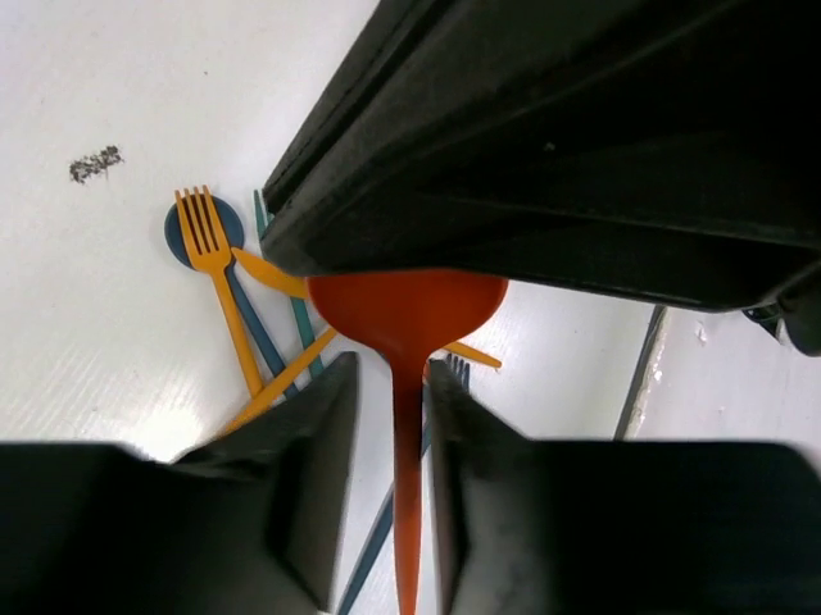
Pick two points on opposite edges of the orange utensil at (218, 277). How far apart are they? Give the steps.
Real size ≈ 11.9 cm
Edge pixels: (186, 190), (261, 390)
Apparent size = sqrt((261 - 186)^2 + (390 - 190)^2) = 214 px
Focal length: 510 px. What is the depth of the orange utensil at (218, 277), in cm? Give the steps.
Depth = focal length * real size / apparent size = 510 * 11.9 / 214 = 28.4 cm
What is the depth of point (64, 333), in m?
0.26
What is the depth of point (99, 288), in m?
0.27
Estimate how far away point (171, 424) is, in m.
0.27
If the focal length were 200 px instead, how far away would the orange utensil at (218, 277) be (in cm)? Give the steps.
Depth = focal length * real size / apparent size = 200 * 11.9 / 214 = 11.1 cm
